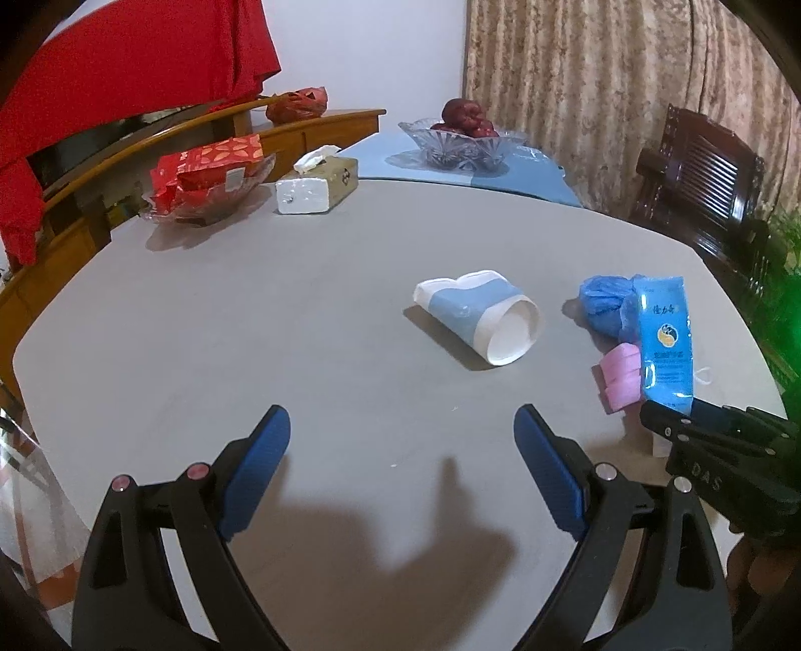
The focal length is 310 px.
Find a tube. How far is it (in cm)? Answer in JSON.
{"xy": [664, 341], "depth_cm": 16.1}
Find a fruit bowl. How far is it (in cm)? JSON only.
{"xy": [461, 140], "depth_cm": 47.0}
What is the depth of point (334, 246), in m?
0.331
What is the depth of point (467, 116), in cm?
48.9
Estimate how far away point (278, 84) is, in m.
1.058
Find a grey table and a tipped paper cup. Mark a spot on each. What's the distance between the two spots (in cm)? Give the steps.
Grey table: pixel (251, 311), depth ≈ 25.6 cm
Tipped paper cup: pixel (481, 316), depth ≈ 18.7 cm
Offset across the image ≈ 18.7 cm
Depth offset = 25.6 - 18.7 = 6.9 cm
Total distance = sqrt(offset across the image^2 + depth offset^2) = sqrt(18.7^2 + 6.9^2) = 19.9 cm
